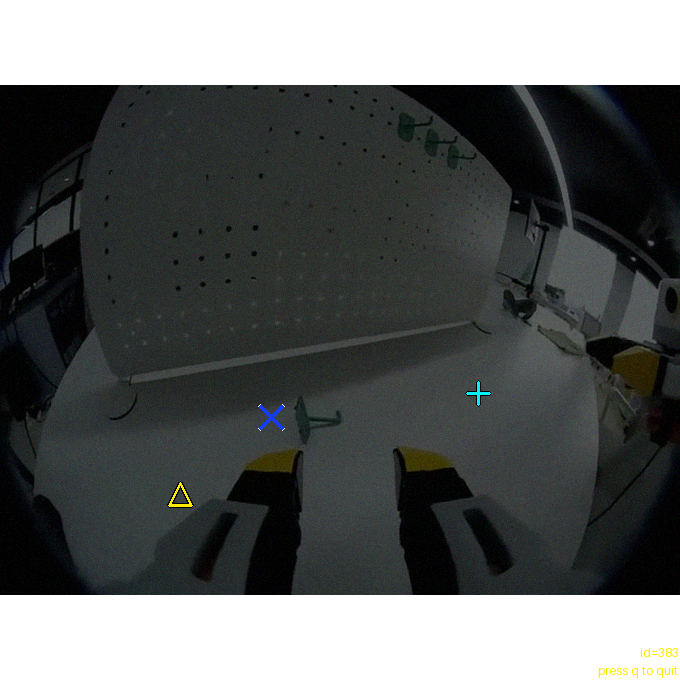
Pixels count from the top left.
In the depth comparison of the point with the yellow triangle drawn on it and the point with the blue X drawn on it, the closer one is the point with the yellow triangle drawn on it.
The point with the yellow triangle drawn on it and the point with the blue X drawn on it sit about 11.3 cm from each other.
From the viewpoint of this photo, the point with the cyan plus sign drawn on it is 26.6 cm away.
